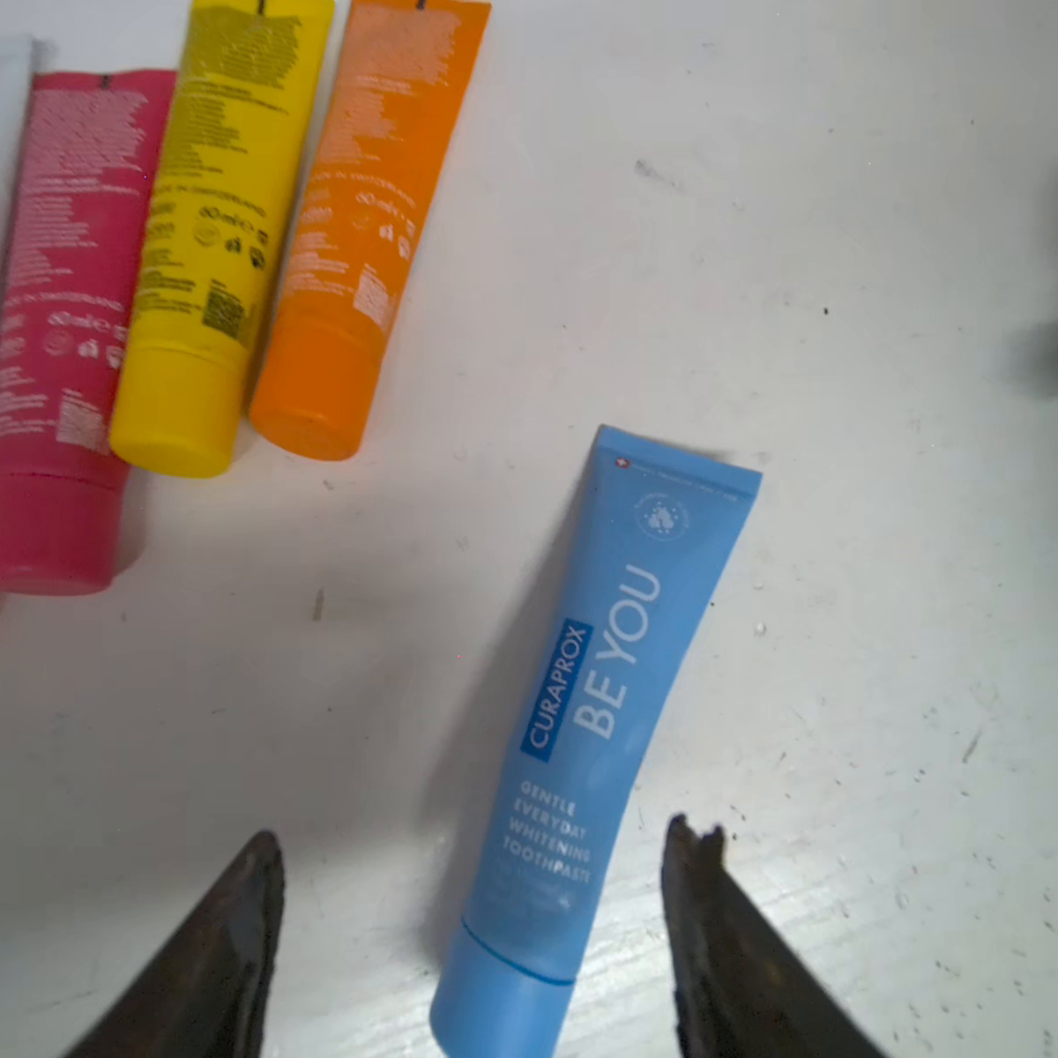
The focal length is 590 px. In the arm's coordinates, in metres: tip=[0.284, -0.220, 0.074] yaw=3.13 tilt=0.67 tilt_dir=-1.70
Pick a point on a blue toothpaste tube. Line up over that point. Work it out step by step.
Blue toothpaste tube: at (603, 715)
Where the gripper would land: (444, 773)
Error right in the picture ≈ 0.037 m
Error up in the picture ≈ 0.015 m
Picture right, in the arm's axes = (cos(yaw), sin(yaw)) = (cos(3.13), sin(3.13)) = (-1.000, 0.012)
Picture up, in the arm's axes = (-sin(yaw), cos(yaw)) = (-0.012, -1.000)
Move = error right × picture right + error up × picture up = 0.037 × (-1.000, 0.012) + 0.015 × (-0.012, -1.000) = (-0.037, -0.015) m
Target = tip + move = (0.284, -0.220) + (-0.037, -0.015) = (0.247, -0.235) m
Distance to move = √((-0.037)² + (-0.015)²) = 0.040 m
Lined up before moving (within 0.02 m)? 0.040 ≥ 0.02, so no
